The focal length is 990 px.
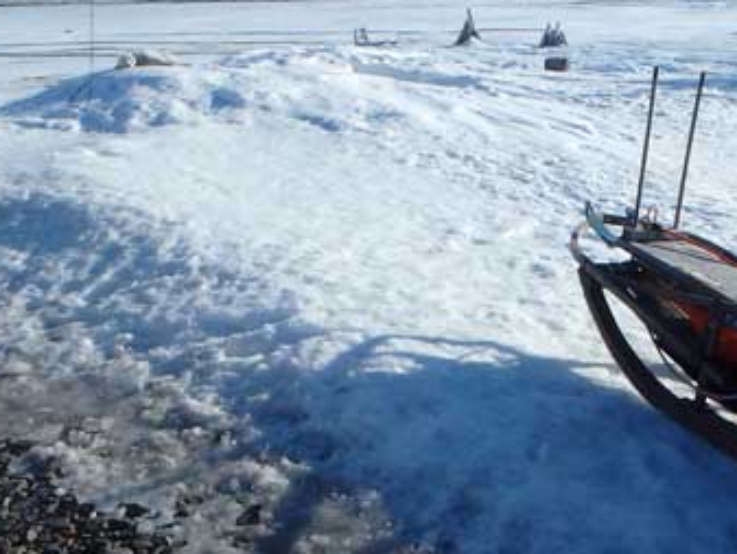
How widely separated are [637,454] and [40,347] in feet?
11.7

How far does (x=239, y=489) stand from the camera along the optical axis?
15.0 feet

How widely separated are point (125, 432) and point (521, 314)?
2.41m

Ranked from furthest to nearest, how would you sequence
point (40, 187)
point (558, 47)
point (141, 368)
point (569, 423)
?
point (558, 47) → point (40, 187) → point (141, 368) → point (569, 423)

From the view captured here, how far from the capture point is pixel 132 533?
14.2ft

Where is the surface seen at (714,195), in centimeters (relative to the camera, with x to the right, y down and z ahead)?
(334, -77, 922)

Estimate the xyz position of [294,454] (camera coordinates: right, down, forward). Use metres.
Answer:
(-0.32, 0.80, 4.77)

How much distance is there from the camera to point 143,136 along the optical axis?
10729 mm

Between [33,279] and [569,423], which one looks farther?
[33,279]

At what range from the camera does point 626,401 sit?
4.96m

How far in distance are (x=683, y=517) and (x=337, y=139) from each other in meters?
7.40

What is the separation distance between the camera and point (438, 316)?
239 inches

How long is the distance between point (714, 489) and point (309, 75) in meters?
10.6

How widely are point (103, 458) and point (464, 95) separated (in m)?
10.6

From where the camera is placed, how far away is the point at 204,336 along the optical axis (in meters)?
6.01

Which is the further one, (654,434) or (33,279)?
(33,279)

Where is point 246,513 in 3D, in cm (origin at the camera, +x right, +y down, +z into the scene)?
(-49, 97, 439)

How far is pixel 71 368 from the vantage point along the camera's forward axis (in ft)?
19.3

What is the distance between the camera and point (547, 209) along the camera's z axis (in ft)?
27.9

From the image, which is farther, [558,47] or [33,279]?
[558,47]

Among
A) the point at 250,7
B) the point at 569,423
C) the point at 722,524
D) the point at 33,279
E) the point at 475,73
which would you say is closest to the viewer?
the point at 722,524

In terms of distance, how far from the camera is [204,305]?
6341 millimetres

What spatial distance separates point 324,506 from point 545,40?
24.0m
